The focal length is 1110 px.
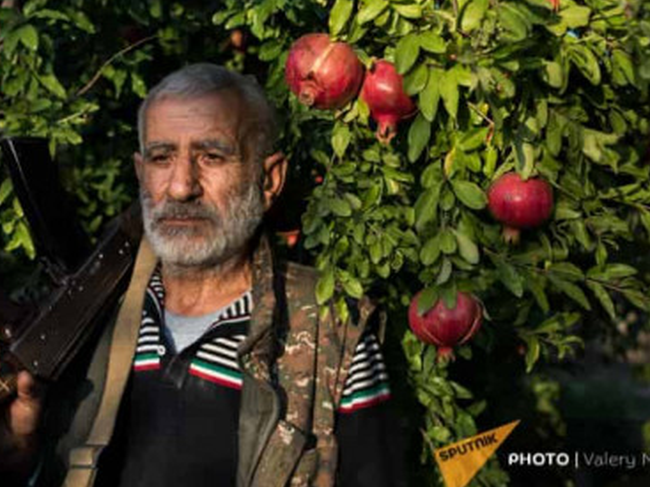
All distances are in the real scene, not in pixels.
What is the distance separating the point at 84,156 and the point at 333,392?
1.82m

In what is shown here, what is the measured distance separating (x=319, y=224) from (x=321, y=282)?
0.14 m

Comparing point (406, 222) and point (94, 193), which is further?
point (94, 193)

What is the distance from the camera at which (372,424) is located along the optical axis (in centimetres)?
255

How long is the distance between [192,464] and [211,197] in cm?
63

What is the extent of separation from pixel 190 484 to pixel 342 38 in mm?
1083

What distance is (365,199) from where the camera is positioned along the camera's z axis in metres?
2.52

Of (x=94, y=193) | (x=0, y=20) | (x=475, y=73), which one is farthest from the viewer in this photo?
(x=94, y=193)

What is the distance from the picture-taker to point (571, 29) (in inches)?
88.6

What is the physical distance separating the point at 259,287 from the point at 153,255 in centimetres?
33

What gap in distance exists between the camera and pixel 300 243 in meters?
3.15

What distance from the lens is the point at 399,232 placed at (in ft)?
8.12

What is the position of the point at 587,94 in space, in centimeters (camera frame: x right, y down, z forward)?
(57, -32, 245)

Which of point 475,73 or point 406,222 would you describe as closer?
point 475,73

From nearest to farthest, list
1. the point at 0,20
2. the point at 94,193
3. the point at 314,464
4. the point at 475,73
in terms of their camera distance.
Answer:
the point at 475,73, the point at 314,464, the point at 0,20, the point at 94,193

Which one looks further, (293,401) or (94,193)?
(94,193)

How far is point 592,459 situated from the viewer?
16.6ft

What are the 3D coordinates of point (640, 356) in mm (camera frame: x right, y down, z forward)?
(5236, 1883, 18937)

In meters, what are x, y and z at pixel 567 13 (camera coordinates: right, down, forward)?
(0.47, -0.45, 2.19)

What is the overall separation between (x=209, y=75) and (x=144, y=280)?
1.76 feet

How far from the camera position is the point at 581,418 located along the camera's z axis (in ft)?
30.1

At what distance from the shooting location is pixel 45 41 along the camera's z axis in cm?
329

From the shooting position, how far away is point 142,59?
11.5 ft
